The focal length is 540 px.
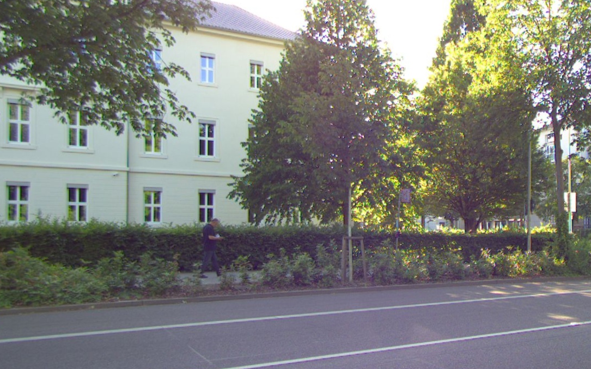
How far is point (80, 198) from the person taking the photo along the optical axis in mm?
31294

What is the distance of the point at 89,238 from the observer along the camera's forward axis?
56.9 feet

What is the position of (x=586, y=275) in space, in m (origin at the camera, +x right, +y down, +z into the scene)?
(9.57, 2.84, 16.30)

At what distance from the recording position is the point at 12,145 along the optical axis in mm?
30214

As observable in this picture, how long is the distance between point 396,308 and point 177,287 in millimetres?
5617

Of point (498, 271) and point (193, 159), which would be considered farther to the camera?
point (193, 159)

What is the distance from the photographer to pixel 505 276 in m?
15.7

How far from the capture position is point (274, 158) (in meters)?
24.6

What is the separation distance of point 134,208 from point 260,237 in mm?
15232

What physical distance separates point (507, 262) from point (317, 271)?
775 cm

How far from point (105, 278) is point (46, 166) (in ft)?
67.1

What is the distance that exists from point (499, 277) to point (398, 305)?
7.09 m

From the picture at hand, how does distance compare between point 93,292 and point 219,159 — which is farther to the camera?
point 219,159

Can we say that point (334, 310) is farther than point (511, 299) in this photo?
No

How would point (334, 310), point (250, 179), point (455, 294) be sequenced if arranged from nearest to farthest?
point (334, 310) → point (455, 294) → point (250, 179)

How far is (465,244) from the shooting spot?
22773 mm

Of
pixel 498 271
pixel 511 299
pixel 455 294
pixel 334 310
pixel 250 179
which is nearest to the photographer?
pixel 334 310

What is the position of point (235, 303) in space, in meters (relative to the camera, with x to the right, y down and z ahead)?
(-1.15, 2.27, 10.77)

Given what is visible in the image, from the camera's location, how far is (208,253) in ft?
54.5

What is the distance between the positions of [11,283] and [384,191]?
15.3 metres

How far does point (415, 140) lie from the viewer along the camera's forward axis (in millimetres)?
23519

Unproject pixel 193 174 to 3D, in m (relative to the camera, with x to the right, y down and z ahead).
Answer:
(-5.98, -0.53, 33.72)

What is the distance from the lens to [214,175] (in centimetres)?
3416
